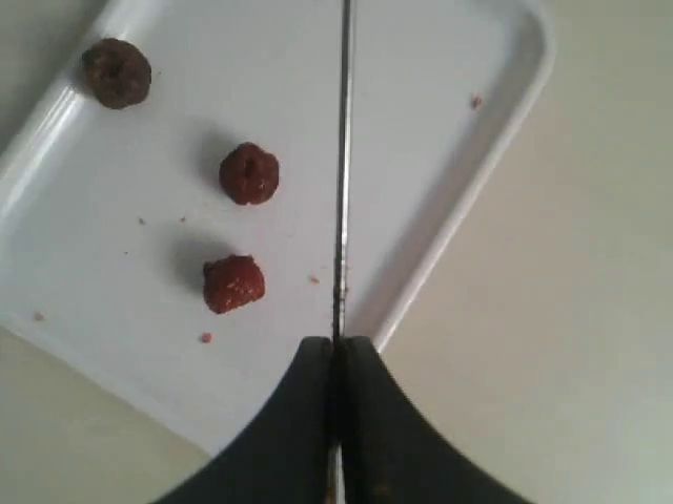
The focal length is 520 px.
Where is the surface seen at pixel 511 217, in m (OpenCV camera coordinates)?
(0.087, -0.007, 0.256)

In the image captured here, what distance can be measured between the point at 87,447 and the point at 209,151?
147 millimetres

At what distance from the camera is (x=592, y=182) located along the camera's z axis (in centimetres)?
25.8

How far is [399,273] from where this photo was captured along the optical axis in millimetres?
249

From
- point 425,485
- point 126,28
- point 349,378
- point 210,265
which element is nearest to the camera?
point 425,485

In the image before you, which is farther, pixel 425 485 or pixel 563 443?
pixel 563 443

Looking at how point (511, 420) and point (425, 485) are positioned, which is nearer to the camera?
point (425, 485)

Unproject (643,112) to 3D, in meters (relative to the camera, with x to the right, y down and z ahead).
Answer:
(0.153, -0.060, 0.260)

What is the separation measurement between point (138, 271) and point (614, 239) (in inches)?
9.10

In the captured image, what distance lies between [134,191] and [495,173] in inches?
6.86

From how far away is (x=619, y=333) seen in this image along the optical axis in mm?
256

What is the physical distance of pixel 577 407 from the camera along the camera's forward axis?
0.831 ft

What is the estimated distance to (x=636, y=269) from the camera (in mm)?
258

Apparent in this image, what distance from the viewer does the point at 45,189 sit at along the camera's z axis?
243mm

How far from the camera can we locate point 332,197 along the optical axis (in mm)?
250

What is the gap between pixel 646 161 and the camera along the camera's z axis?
0.260m

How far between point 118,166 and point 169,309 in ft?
0.235

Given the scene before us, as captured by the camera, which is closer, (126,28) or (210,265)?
(210,265)

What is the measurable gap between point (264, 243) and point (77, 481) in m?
0.137

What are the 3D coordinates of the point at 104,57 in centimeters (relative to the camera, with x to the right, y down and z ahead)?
(-10.0, -7.6, 22.7)

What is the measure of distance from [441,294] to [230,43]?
15.8 cm

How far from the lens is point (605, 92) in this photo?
0.852ft

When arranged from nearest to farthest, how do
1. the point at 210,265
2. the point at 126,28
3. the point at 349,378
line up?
the point at 349,378
the point at 210,265
the point at 126,28
